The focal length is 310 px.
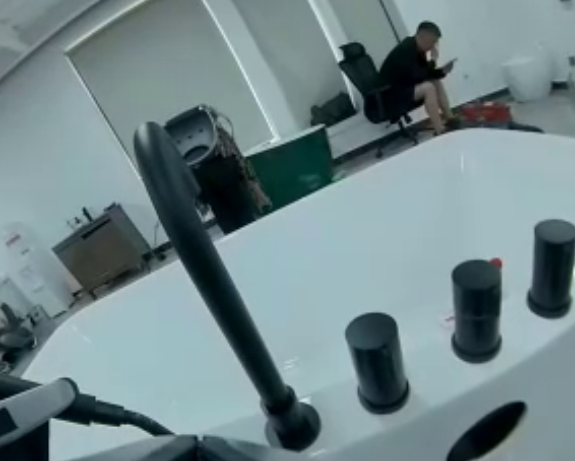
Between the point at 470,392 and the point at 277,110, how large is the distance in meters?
3.516

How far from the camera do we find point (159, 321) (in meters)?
0.852

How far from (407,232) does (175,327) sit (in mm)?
758

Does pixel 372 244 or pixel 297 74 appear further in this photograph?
pixel 297 74

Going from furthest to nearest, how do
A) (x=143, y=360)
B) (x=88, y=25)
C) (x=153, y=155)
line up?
1. (x=88, y=25)
2. (x=143, y=360)
3. (x=153, y=155)

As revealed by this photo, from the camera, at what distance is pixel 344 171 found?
10.624 feet

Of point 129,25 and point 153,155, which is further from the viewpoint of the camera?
point 129,25

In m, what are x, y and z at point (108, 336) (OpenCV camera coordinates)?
(-0.573, 0.340, 0.836)

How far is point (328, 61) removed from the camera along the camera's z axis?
343.3 cm

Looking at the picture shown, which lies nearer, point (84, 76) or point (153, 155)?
point (153, 155)

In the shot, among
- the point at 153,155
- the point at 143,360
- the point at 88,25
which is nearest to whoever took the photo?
the point at 153,155

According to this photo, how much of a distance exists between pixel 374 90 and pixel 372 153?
2.421 feet

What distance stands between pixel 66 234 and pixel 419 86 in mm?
4012

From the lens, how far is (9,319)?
213.5 centimetres

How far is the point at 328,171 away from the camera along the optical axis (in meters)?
3.030

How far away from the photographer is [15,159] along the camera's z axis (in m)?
2.643

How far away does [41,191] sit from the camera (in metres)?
2.827

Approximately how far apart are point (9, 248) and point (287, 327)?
12.113 ft

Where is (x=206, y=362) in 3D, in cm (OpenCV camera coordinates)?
(-23.9, 41.0, 86.6)

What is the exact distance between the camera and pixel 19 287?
280.9 cm

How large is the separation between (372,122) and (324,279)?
2.708 meters

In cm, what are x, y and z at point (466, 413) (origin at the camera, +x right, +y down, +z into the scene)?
(17.0, 15.2, 24.1)

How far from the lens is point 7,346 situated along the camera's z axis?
2.006 m
